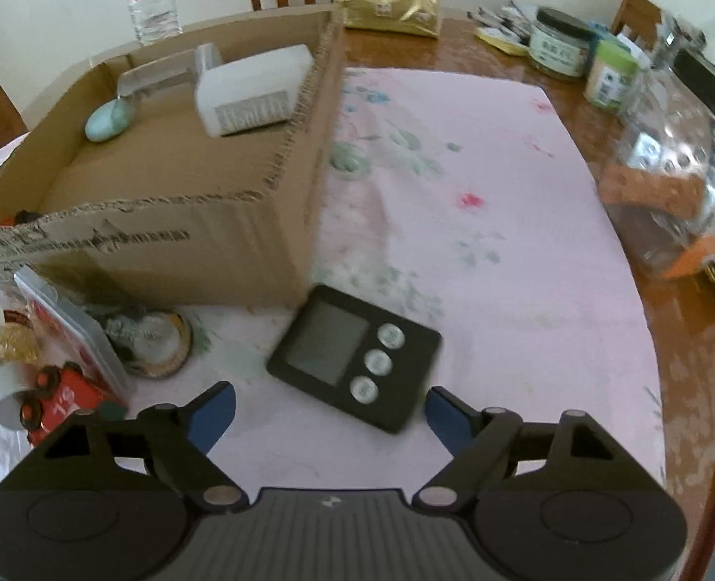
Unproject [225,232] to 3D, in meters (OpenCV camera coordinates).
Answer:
(-0.047, -0.021, 0.124)

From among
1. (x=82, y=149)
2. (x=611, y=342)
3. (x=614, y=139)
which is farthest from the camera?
(x=614, y=139)

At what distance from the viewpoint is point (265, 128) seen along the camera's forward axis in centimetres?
23.2

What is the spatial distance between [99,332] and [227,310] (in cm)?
7.0

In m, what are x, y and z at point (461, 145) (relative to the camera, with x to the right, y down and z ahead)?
(0.078, -0.108, 0.248)

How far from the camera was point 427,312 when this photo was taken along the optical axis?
0.591 feet

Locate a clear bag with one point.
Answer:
(676, 164)

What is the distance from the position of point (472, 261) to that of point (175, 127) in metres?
0.248

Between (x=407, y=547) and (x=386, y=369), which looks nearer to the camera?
(x=407, y=547)

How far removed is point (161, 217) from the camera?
116 mm

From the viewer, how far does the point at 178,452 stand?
65mm

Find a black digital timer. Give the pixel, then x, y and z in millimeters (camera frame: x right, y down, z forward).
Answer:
(353, 361), at (-2, 31, 159)

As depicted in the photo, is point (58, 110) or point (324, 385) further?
point (58, 110)

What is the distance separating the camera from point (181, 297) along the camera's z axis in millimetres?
167

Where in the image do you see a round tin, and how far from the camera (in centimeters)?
(156, 346), 16.2 centimeters

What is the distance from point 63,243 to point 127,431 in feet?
0.364

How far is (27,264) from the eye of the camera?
0.141 metres

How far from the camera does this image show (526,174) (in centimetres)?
23.4

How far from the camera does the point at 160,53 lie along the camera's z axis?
25.6cm

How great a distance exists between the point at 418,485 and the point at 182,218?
14.2cm
